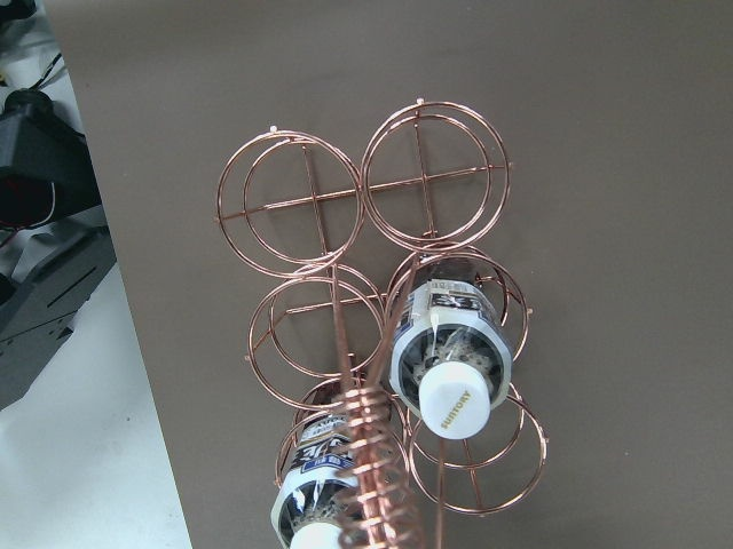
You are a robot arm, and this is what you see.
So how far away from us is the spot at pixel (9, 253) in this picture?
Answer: 551 mm.
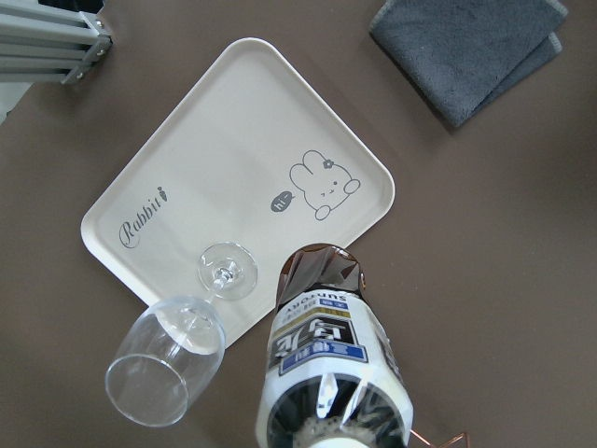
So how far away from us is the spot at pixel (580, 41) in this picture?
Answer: 374 mm.
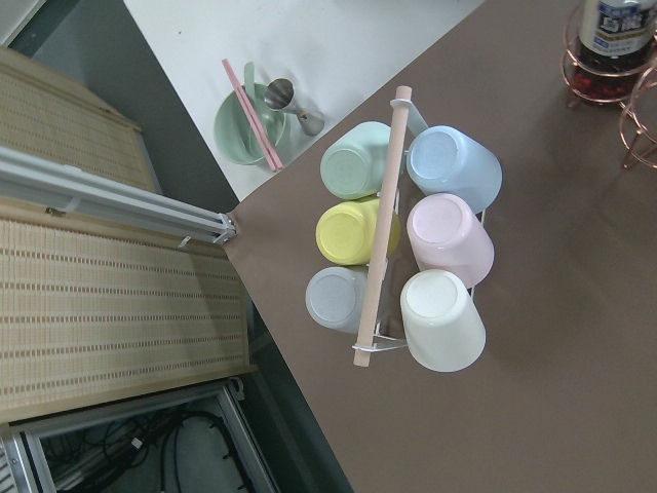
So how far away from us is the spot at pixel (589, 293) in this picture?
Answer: 512 mm.
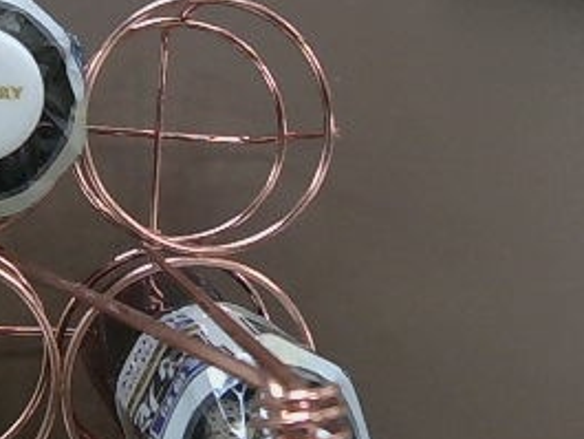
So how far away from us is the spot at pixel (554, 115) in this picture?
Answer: 486 mm.
